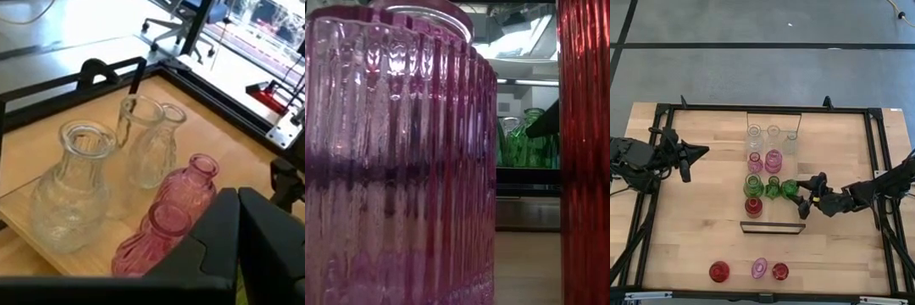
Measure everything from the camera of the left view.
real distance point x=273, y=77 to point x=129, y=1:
5 ft
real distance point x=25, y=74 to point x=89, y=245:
7 ft
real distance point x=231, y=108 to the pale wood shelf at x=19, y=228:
2 ft
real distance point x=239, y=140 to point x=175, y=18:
9 ft
